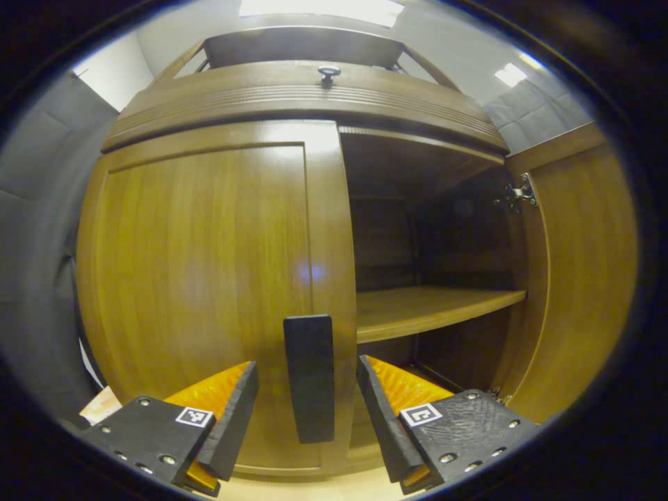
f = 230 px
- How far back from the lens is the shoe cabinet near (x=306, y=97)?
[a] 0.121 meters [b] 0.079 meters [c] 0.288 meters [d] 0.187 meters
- [d] 0.187 meters
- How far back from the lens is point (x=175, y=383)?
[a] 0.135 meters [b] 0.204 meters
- [a] 0.135 meters
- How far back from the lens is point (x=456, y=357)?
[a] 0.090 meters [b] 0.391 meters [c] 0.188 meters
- [b] 0.391 meters
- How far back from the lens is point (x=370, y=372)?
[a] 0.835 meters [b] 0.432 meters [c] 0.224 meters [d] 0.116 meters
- [d] 0.116 meters
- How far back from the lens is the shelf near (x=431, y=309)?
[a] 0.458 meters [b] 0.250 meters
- [b] 0.250 meters
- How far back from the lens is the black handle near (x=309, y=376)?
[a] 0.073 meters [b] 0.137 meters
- [b] 0.137 meters
